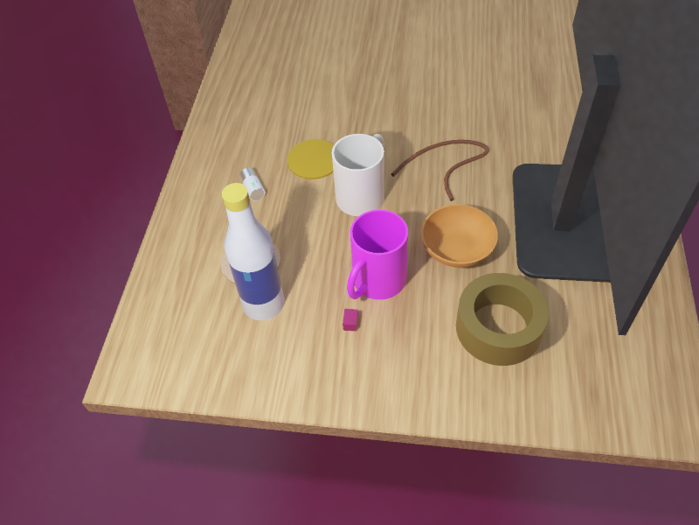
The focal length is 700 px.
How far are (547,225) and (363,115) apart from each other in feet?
1.237

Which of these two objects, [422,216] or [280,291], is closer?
[280,291]

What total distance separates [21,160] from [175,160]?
129.7cm

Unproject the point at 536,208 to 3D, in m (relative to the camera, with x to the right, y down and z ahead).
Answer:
(0.283, -0.081, 1.059)

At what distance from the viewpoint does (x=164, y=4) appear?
1884 mm

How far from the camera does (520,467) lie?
156.6 cm

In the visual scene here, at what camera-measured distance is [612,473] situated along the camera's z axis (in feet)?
5.081

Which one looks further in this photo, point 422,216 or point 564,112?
point 564,112

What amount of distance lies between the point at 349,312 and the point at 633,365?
1.237ft

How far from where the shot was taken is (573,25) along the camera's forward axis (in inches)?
43.09

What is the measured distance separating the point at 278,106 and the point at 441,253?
16.76 inches

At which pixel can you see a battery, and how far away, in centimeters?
[252, 184], 109.3 centimeters

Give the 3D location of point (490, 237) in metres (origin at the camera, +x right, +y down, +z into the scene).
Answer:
(0.205, -0.036, 1.018)

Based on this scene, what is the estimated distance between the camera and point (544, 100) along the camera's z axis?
1.215 meters

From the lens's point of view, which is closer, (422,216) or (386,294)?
(386,294)

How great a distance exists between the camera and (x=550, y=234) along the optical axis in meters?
1.029

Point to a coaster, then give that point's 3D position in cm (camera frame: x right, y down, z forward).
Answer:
(311,159), at (-6.2, -16.8, 114.9)

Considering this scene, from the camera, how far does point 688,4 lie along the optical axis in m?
0.616

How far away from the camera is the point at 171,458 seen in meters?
1.614

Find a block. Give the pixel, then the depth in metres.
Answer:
(350, 319), 0.949 metres

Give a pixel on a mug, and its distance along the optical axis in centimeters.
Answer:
(361, 183), 101.8 centimeters
